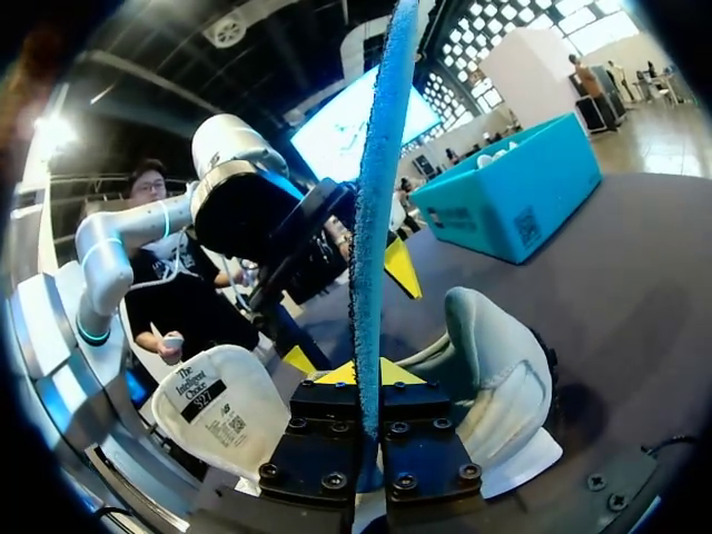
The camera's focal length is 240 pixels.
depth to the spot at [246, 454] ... 10 centimeters.
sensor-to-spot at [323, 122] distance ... 151 centimeters.
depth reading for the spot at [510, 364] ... 8 centimeters.
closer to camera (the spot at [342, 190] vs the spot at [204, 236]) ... The spot at [204, 236].
